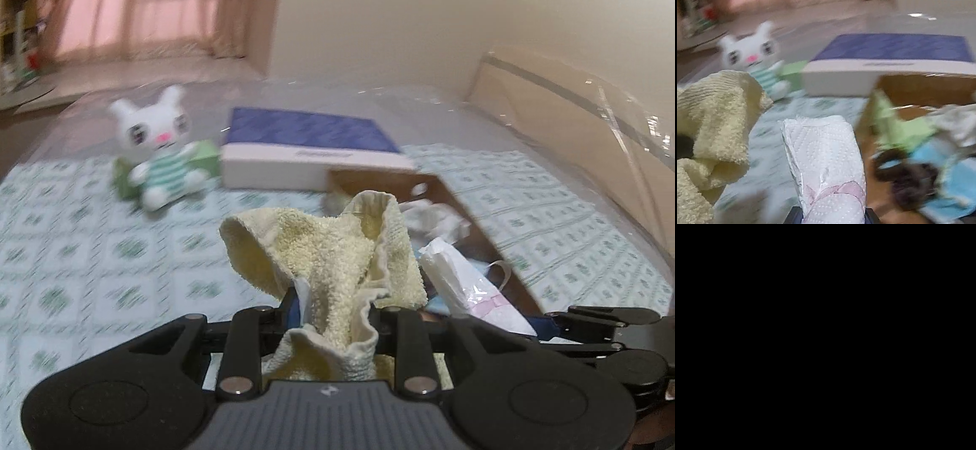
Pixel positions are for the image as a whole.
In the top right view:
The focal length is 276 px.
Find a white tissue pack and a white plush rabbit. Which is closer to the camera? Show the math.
White tissue pack: pixel (828, 188), depth ≈ 14.5 cm
White plush rabbit: pixel (756, 57), depth ≈ 53.1 cm
Depths: 14.5 < 53.1
Closer: white tissue pack
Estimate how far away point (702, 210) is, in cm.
15.5
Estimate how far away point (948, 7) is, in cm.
112.7
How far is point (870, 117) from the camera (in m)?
0.403
